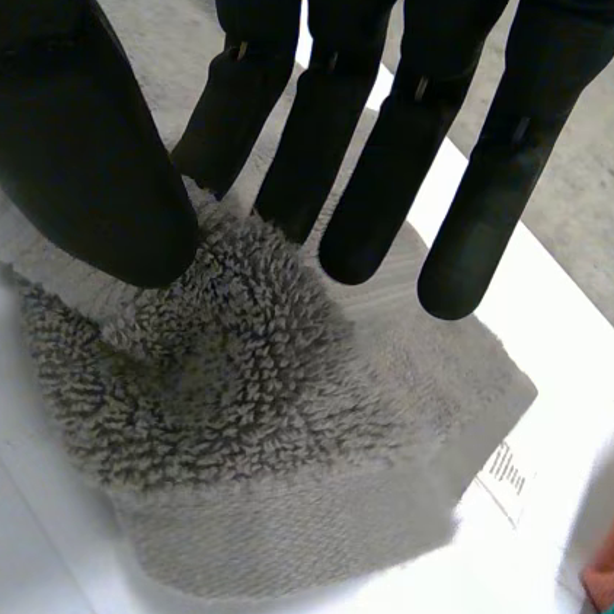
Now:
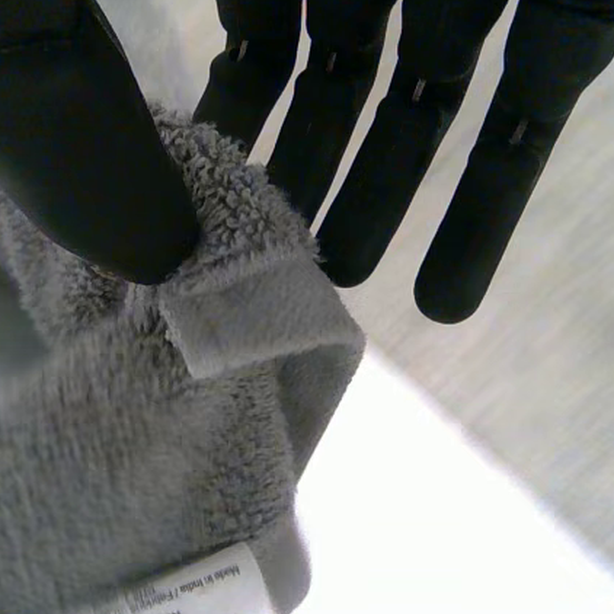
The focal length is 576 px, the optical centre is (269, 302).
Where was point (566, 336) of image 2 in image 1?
out of view
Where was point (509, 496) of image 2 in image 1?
[581, 292]
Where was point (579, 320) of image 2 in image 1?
out of view
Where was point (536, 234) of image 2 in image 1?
out of view
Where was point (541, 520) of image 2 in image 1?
[605, 314]
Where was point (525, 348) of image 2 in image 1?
out of view
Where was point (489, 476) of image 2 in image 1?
[566, 273]
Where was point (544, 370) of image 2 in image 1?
out of view
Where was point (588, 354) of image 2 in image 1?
out of view
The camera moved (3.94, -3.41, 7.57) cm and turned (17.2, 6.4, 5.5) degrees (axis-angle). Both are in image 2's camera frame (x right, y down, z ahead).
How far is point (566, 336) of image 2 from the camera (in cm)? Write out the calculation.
Same point in image 1: out of view, so can't triangulate
Depth ≈ 46.3 cm
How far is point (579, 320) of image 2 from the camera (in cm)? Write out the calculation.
Same point in image 1: out of view, so can't triangulate
Depth ≈ 45.8 cm
